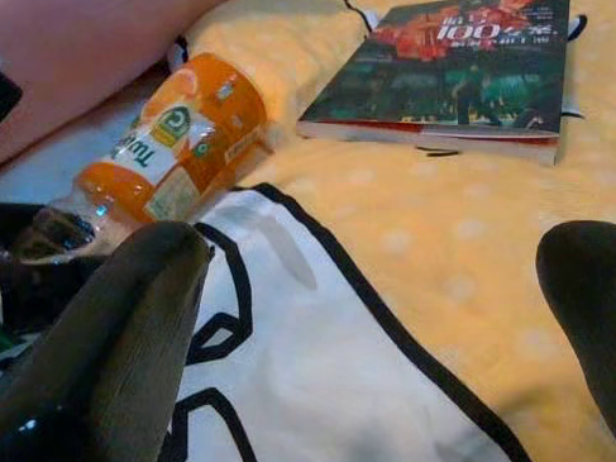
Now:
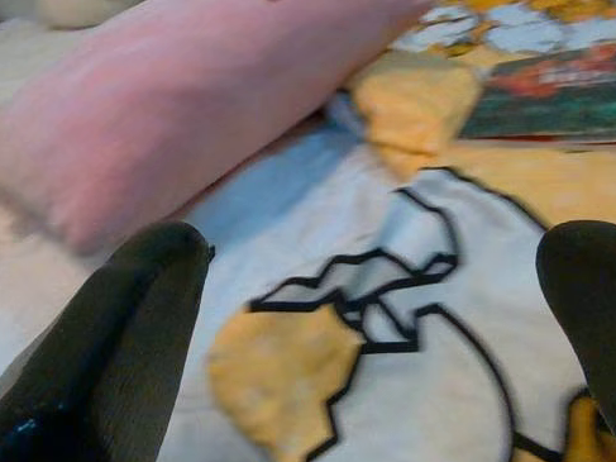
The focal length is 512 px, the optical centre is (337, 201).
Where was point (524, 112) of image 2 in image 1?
[397, 83]
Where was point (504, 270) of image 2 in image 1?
[296, 350]
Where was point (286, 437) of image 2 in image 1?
out of view
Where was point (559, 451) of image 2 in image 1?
out of view
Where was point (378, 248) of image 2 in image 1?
hidden
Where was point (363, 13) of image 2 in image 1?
out of view
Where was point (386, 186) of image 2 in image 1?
hidden
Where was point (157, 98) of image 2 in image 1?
out of view
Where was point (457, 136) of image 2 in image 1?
[303, 116]
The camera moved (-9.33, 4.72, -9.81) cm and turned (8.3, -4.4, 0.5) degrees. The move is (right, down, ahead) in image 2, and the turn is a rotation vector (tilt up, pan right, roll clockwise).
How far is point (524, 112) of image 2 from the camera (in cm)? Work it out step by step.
In image 1: (397, 83)
Lens distortion: small
Corrected for the turn = (397, 83) rotated by (-8.3, 4.4, -0.5) degrees = (435, 158)
Shift in x = 435 - 524 = -89 px
Pixels from centre = 435 - 337 = 98 px
Depth = (focal length · move right - pixels from centre · move ahead) / shift = (512 · (-9.33) - 98 · (-9.81)) / (-89) = (-4776.96 - (-961.38)) / (-89) = -3815.58 / (-89) = 42.9 cm
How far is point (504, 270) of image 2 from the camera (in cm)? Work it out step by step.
In image 1: (296, 350)
Lens distortion: small
Corrected for the turn = (296, 350) rotated by (-8.3, 4.4, -0.5) degrees = (336, 434)
Shift in x = 336 - 504 = -168 px
Pixels from centre = 336 - 337 = -1 px
Depth = (focal length · move right - pixels from centre · move ahead) / shift = (512 · (-9.33) - (-1) · (-9.81)) / (-168) = (-4776.96 - 9.81) / (-168) = -4786.77 / (-168) = 28.5 cm
